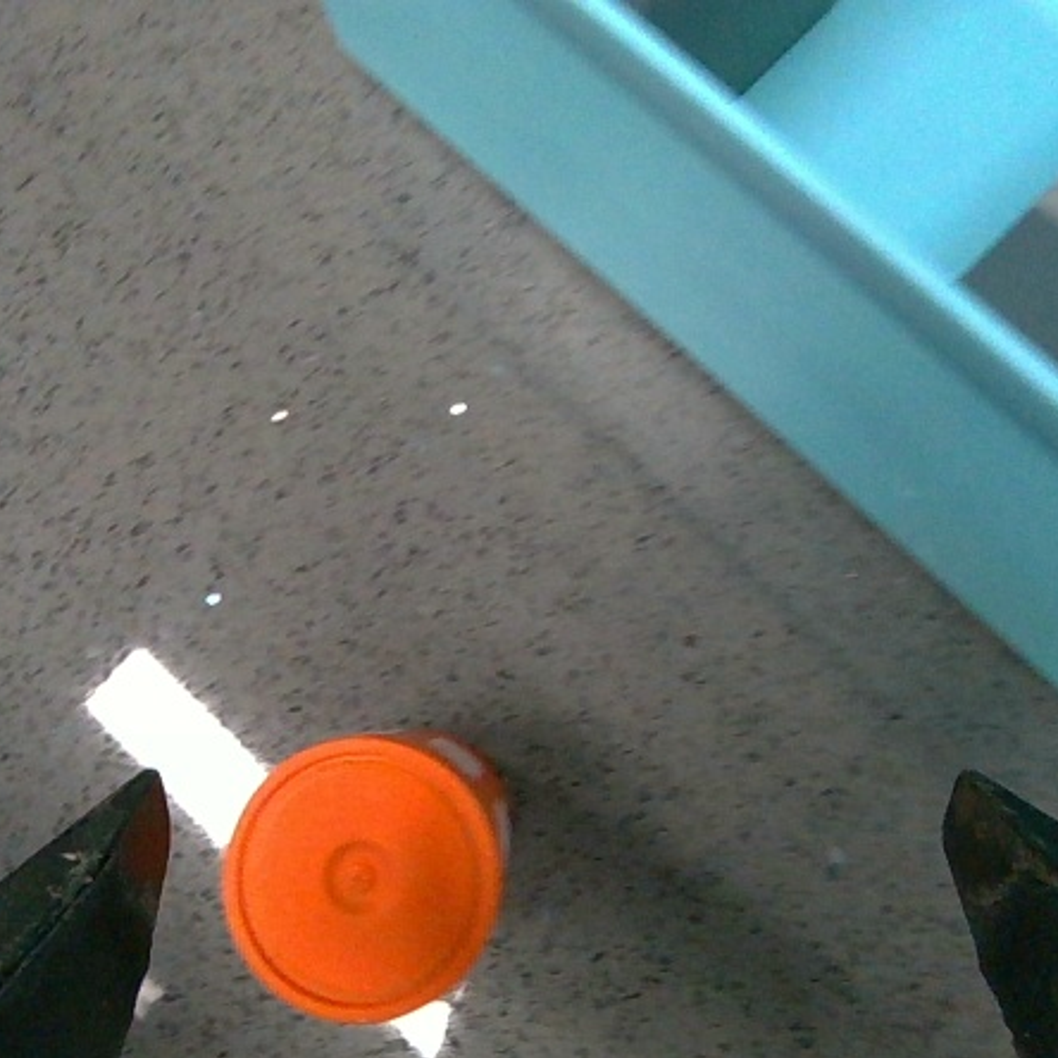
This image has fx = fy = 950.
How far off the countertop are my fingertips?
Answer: 0.132m
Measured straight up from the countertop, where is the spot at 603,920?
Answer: 0.000m
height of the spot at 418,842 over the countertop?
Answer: 0.080m
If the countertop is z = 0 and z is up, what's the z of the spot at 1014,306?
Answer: 0.060m
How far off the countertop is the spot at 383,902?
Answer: 0.079m
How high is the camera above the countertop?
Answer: 0.235m
